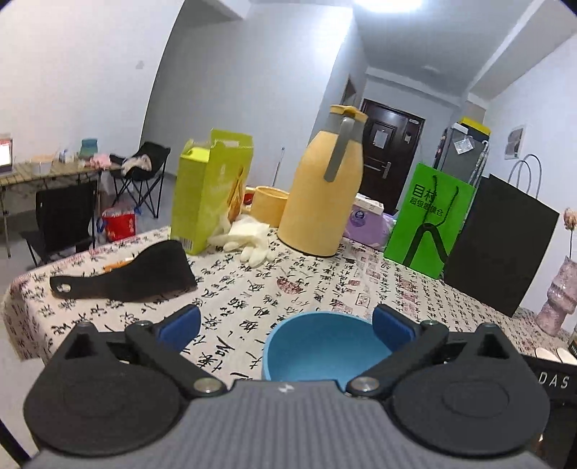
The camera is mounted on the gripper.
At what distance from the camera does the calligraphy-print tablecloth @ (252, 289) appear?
385 mm
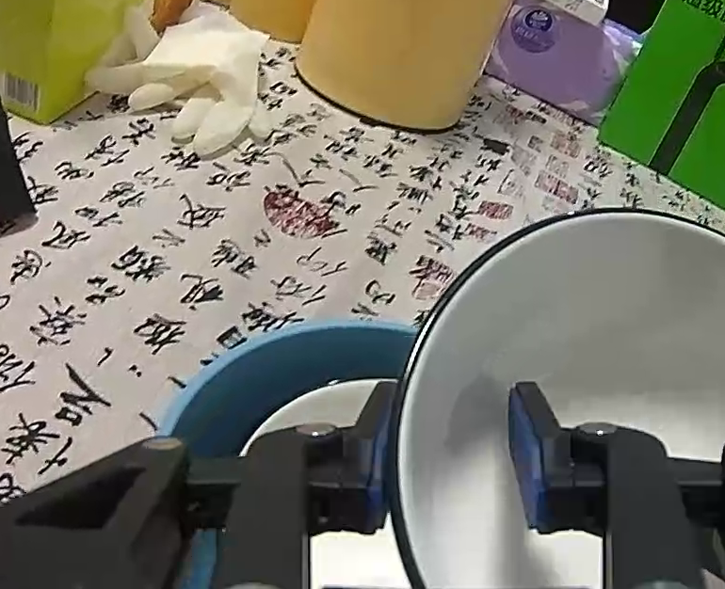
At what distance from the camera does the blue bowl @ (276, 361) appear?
210 mm
